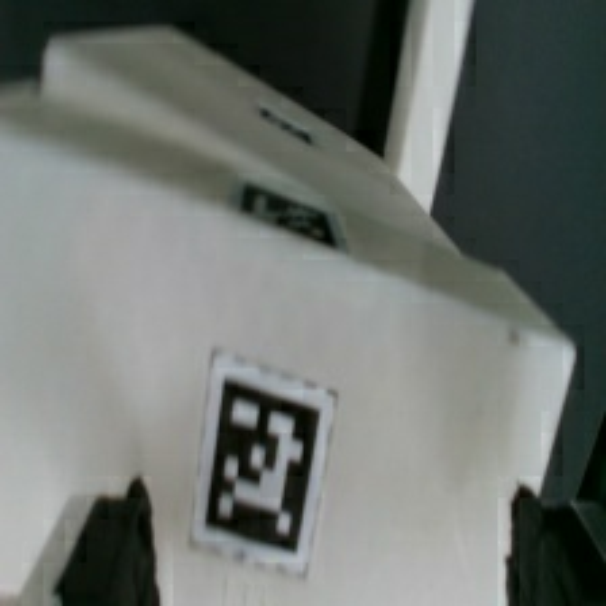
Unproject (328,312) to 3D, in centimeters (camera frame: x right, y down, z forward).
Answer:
(0.4, 0.2, 8.1)

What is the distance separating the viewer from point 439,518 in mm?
91

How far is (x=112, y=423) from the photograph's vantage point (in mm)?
81

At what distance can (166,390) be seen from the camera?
81 mm

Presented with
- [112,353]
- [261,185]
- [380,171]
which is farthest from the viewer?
[380,171]

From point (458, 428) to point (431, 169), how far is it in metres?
0.144

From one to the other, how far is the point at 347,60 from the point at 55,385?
18.8 centimetres

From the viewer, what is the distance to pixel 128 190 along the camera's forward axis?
0.243 feet

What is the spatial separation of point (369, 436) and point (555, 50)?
22.3 centimetres

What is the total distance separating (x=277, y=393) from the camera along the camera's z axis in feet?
0.273

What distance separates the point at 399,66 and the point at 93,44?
0.166m

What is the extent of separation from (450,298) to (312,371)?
0.028 meters

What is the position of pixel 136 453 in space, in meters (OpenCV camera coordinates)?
(-0.033, 0.017, 0.082)

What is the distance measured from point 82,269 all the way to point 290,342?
1.48 inches

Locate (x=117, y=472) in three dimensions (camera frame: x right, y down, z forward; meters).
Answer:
(-0.037, 0.019, 0.083)

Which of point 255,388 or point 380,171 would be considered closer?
point 255,388

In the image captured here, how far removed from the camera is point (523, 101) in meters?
0.246

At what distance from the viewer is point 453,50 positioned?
0.683 ft

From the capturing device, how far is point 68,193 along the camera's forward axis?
7.3cm

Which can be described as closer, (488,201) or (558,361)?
(558,361)

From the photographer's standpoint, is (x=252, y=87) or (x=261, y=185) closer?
(x=261, y=185)

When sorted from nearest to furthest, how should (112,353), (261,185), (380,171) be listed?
(112,353) → (261,185) → (380,171)

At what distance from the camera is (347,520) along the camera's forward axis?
0.292 ft
